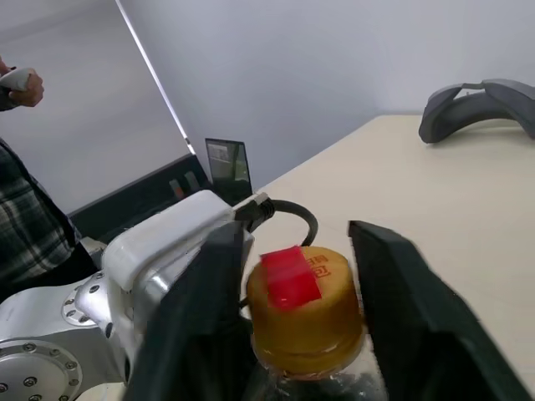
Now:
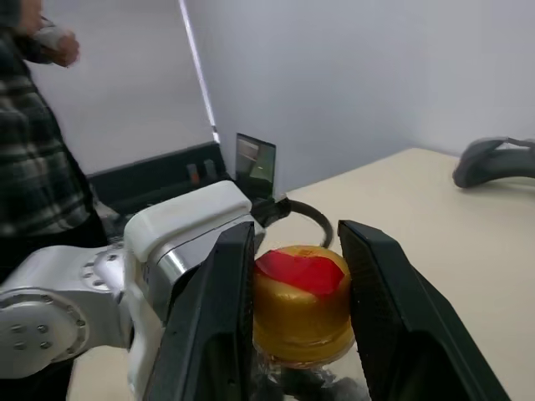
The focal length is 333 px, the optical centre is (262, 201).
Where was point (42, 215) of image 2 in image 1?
[22, 259]
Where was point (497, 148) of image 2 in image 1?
[456, 96]
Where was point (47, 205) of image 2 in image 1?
[25, 248]
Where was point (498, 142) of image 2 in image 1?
[456, 90]
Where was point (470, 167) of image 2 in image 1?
[433, 121]
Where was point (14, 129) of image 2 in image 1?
out of view
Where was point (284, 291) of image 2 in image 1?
moved
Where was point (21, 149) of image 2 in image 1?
out of view
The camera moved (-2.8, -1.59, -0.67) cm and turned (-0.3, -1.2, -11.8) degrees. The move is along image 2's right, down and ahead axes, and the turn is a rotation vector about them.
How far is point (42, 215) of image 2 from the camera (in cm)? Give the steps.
Match in image 1: (22, 259)
Lens distortion: small
With the camera's turn undone = (22, 259) rotated by (0.3, 1.2, 11.8) degrees = (26, 208)
Shift in x = 26 − 42 = -16 px
Pixels from centre = 26 − 262 = -236 px
Depth = (focal length × move right − pixels from centre × move ahead) ÷ shift = (333 × (-2.8) − (-236) × (-0.67)) ÷ (-16) = (-932.4 − 158.12) ÷ (-16) = -1090.52 ÷ (-16) = 68.2 cm
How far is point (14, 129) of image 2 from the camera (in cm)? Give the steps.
Match in image 1: out of view, so can't triangulate
Estimated depth ≈ 64.3 cm
